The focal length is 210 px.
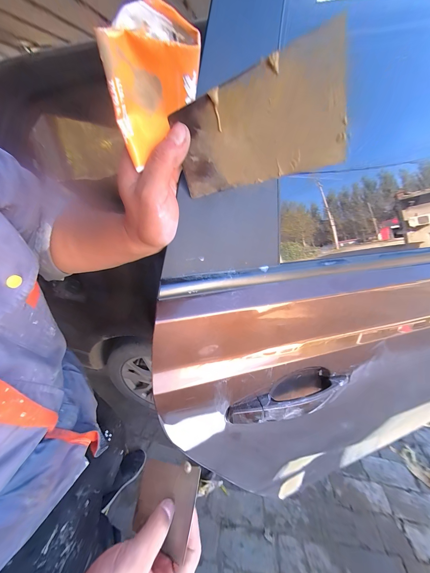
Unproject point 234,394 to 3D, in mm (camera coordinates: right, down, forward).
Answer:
(28, 158, 301)

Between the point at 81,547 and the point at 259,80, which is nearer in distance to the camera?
the point at 259,80

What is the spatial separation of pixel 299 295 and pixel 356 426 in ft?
1.350

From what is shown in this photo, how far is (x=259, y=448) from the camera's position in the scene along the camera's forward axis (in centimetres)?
38.5

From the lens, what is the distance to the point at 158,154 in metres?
0.169

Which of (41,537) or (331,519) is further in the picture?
(331,519)

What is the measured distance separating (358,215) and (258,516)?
5.900 ft

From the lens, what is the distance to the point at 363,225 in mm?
1583

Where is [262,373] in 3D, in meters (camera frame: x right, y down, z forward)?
(0.069, 0.127, 0.302)

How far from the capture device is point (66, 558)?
400 mm

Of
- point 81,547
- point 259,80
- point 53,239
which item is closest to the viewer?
point 259,80

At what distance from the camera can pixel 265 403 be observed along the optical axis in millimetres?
306

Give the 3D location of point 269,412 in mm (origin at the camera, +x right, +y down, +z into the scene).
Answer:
(79, 184, 302)

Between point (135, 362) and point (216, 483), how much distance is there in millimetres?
677

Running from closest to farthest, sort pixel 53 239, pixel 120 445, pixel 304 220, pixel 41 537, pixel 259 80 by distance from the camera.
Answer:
pixel 259 80
pixel 53 239
pixel 41 537
pixel 120 445
pixel 304 220

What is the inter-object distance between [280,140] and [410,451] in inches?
63.79

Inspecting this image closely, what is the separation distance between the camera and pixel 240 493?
3.182 ft

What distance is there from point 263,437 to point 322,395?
135 mm

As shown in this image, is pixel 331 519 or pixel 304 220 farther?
pixel 304 220

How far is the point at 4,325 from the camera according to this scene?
20.9cm

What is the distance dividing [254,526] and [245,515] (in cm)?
4.4

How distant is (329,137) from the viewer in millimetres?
140

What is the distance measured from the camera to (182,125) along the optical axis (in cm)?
16.7
